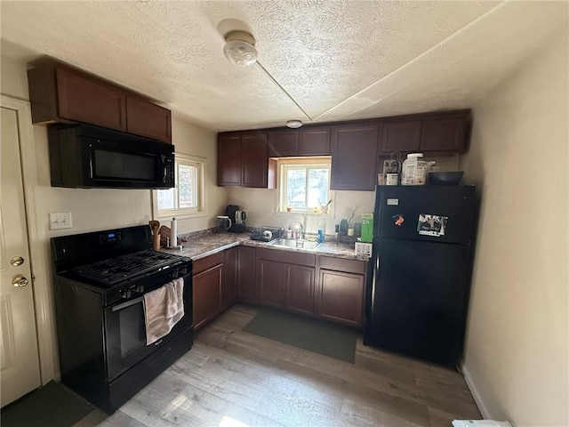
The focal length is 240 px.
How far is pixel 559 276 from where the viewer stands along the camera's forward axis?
3.56 feet

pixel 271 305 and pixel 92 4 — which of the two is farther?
pixel 271 305

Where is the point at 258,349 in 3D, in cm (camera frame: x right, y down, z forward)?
(-25, 131, 229)

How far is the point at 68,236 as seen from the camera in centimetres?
179

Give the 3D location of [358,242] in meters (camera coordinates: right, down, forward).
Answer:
(0.78, 0.30, 2.49)

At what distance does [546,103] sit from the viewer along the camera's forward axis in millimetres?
1261

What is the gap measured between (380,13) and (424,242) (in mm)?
1703

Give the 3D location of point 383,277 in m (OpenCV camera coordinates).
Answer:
(0.92, 0.59, 2.20)

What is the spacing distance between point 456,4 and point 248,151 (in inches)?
99.6

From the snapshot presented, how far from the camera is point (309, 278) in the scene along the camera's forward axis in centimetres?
269

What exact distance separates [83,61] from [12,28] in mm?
320

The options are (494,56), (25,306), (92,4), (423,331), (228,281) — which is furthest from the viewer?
(228,281)

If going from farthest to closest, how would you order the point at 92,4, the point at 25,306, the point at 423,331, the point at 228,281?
1. the point at 228,281
2. the point at 423,331
3. the point at 25,306
4. the point at 92,4

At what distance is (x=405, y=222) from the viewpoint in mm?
2078

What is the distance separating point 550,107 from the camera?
123 cm

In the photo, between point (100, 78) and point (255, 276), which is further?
point (255, 276)

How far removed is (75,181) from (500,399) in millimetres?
3107

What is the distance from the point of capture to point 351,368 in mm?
2068

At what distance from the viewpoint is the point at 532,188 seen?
4.33 feet

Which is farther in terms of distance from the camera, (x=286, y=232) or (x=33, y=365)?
(x=286, y=232)

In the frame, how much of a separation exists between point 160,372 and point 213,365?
420mm

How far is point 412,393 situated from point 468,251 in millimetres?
1212

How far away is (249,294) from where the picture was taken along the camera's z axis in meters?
3.00
